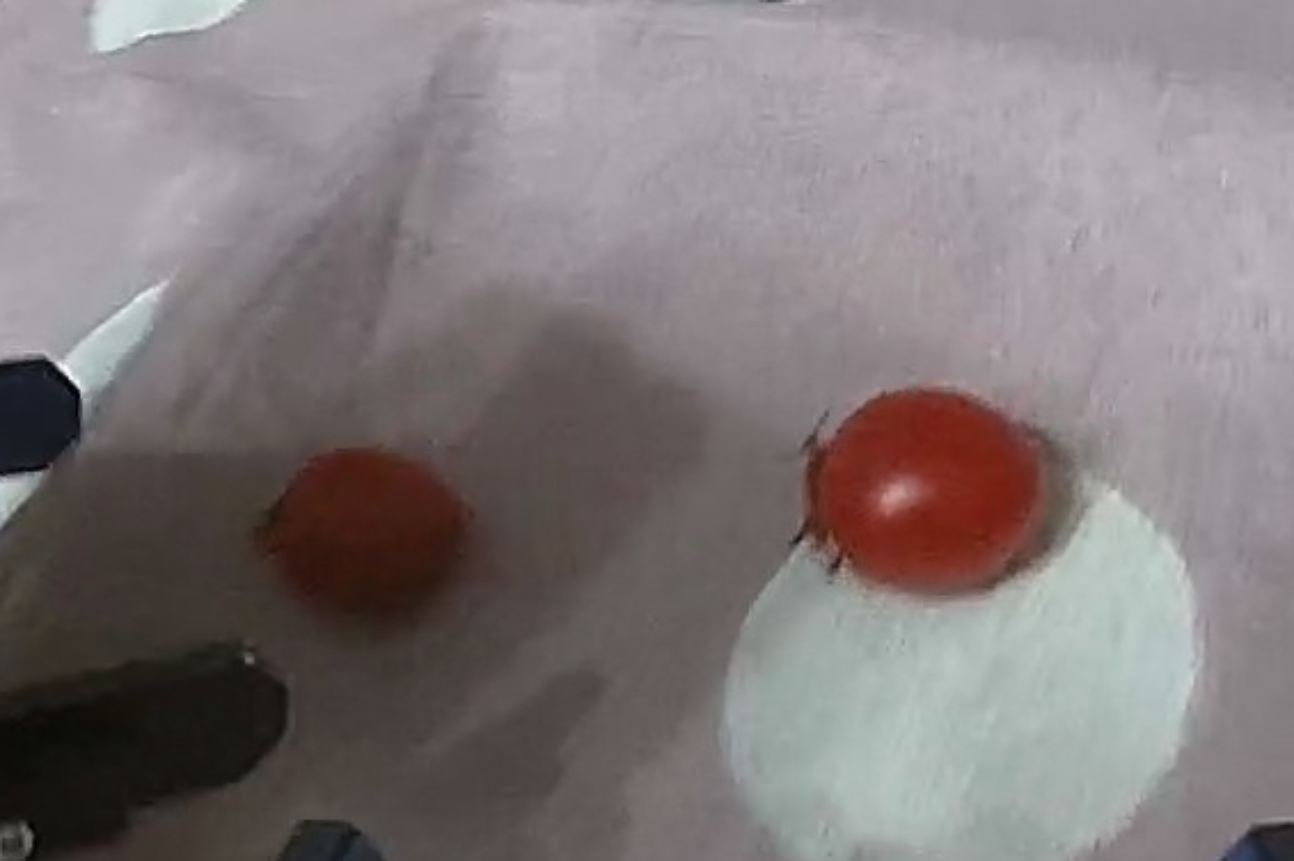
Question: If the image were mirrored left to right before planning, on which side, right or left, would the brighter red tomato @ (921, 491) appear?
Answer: left

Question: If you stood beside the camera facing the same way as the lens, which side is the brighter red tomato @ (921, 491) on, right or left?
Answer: right

